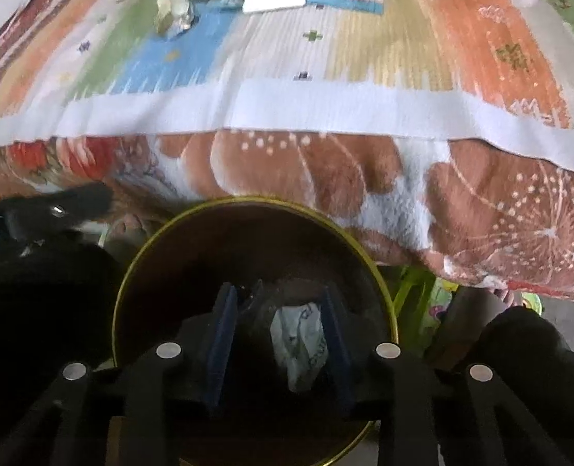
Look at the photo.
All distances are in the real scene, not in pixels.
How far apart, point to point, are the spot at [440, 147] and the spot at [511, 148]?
About 5.7 centimetres
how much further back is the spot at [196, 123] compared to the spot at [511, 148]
About 5.8 centimetres
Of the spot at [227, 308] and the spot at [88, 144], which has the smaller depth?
The spot at [227, 308]
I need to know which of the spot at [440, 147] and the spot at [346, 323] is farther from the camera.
The spot at [440, 147]
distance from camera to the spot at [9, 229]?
About 7.3 centimetres
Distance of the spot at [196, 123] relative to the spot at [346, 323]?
About 20.0 centimetres
